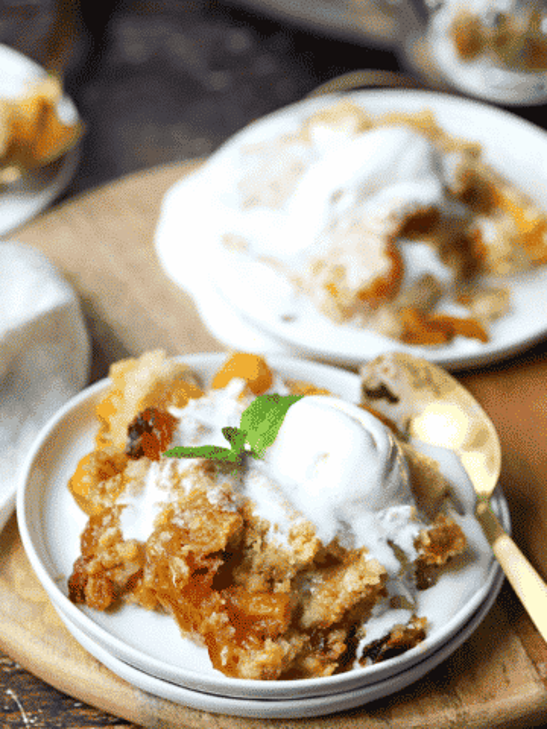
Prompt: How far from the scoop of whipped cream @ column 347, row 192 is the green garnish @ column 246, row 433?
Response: It's about 17.8 centimetres.

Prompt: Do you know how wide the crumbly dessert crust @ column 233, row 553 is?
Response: Best guess: 11.6 centimetres.

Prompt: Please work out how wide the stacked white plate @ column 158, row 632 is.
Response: About 14.0 centimetres, judging by the image.

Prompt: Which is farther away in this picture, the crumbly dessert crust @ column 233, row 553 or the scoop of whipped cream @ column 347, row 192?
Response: It would be the scoop of whipped cream.

